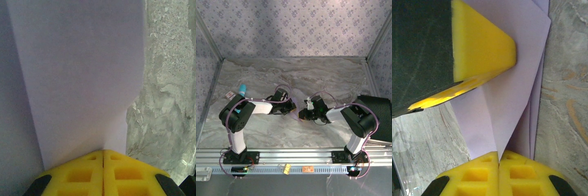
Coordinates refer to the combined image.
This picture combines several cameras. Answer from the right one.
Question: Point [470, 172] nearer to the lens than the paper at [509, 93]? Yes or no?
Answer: yes

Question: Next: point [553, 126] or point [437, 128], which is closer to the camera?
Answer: point [553, 126]

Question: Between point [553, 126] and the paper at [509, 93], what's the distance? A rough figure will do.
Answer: 3 centimetres

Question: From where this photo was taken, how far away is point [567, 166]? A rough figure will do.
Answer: 7 centimetres

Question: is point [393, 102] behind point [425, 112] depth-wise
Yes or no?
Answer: no

